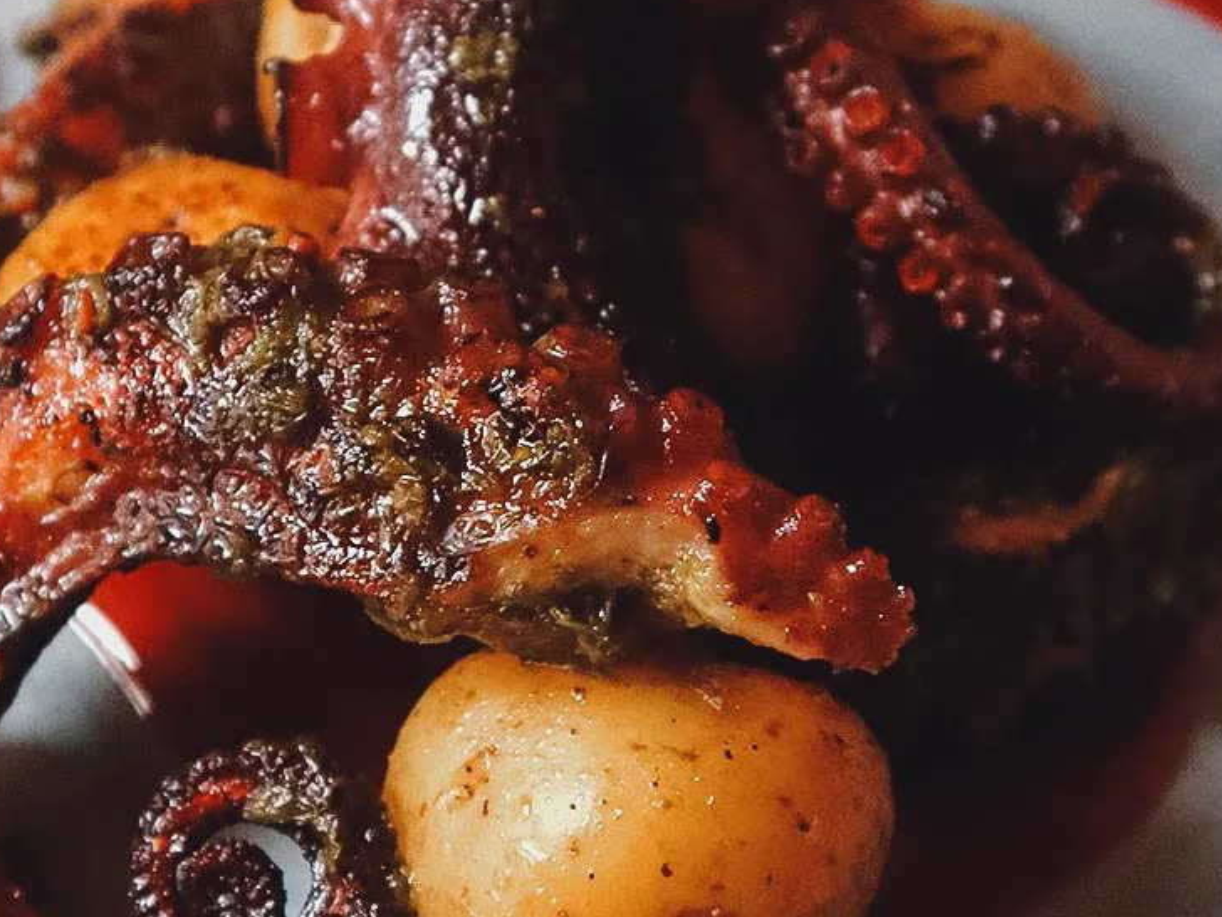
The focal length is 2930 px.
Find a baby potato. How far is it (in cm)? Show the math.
Pixel: (635, 857)
Edges: (393, 828), (877, 874)
Span in the image = √((877 − 393)² + (874 − 828)²) = 486 px
Physical span ≈ 4.0 cm
Distance from the camera = focal length × physical span / span in the image = 2930 × 4.0 / 486 = 24.1 cm
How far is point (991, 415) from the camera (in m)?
0.275
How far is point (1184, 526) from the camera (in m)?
0.275
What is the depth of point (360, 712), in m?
0.275
